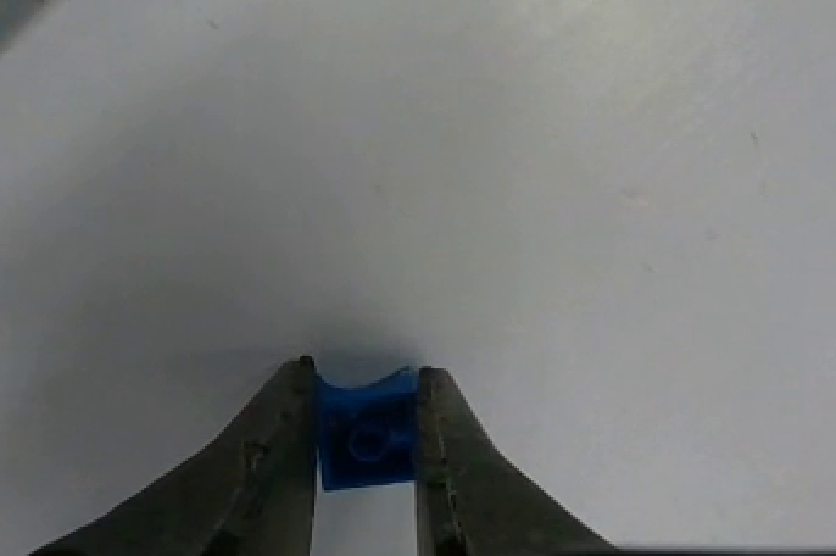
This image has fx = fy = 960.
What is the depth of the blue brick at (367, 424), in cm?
15.4
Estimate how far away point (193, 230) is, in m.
0.143
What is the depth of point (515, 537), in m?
0.081
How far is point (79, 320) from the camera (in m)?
0.146
